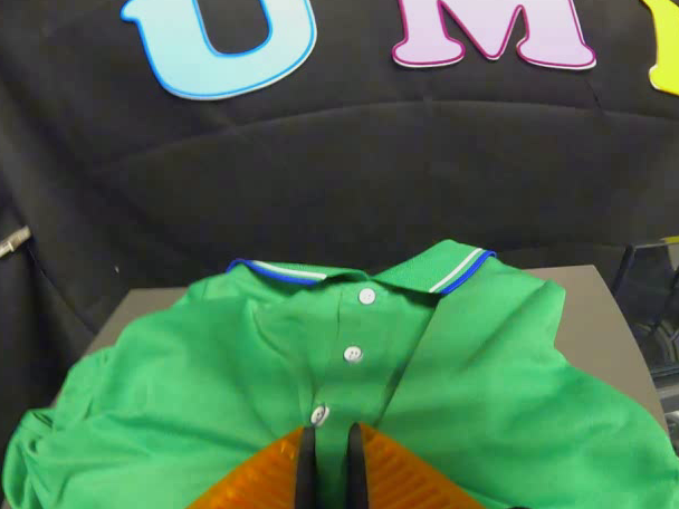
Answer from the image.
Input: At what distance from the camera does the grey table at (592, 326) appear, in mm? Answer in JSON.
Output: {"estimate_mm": 180}
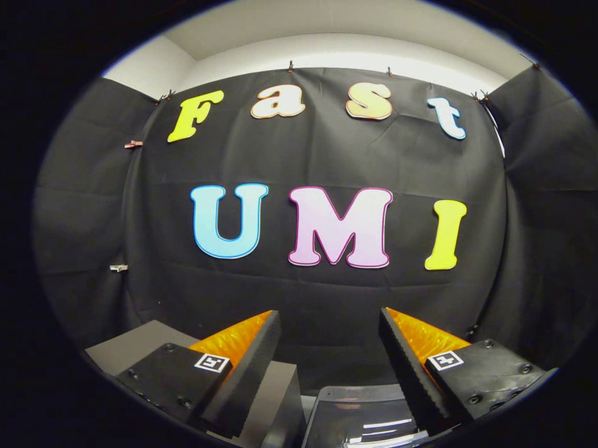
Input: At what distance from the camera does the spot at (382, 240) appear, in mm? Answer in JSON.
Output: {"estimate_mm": 630}
